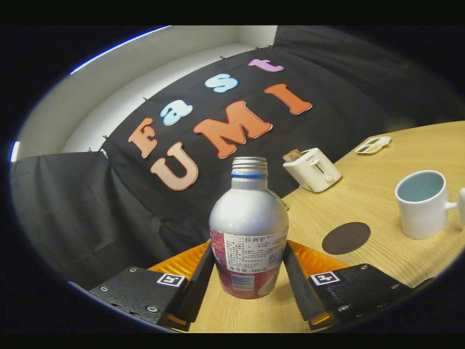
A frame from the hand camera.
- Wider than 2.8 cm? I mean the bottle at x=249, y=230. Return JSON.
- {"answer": true}
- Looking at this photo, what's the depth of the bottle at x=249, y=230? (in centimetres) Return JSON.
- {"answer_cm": 10.3}
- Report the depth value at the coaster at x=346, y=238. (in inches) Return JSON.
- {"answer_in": 9.3}
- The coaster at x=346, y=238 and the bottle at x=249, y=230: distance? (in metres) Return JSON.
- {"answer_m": 0.235}
